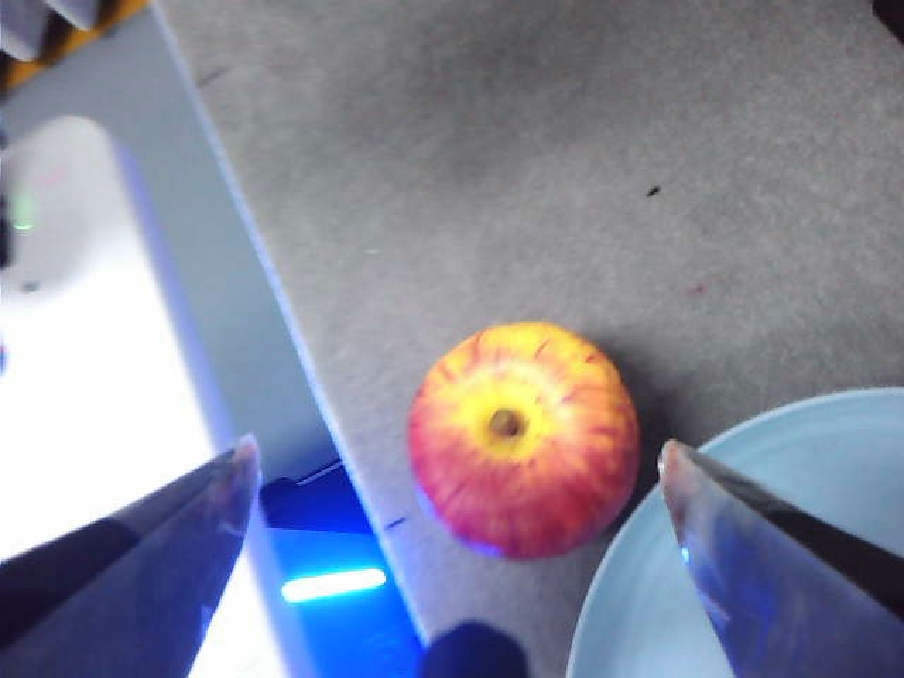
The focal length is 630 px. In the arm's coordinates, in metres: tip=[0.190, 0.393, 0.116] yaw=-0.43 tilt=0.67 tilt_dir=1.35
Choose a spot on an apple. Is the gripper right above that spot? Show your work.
Apple: pixel (523, 437)
Going straight down, the gripper lands at: (487, 475)
Offset right in the picture ≈ 0.010 m
Offset up in the picture ≈ 0.010 m
Picture right, in the arm's axes = (cos(yaw), sin(yaw)) = (cos(-0.43), sin(-0.43)) = (0.909, -0.417)
Picture up, in the arm's axes = (-sin(yaw), cos(yaw)) = (0.417, 0.909)
Move = offset right * picture right + offset up * picture up = 0.010 * (0.909, -0.417) + 0.010 * (0.417, 0.909) = (0.013, 0.005) m
Goal = tip + move = (0.190, 0.393) + (0.013, 0.005) = (0.203, 0.398) m
Length of the move = sqrt(0.013^2 + 0.005^2) = 0.014 m
Lined up (within 0.02 m)? 0.014 < 0.02, so yes
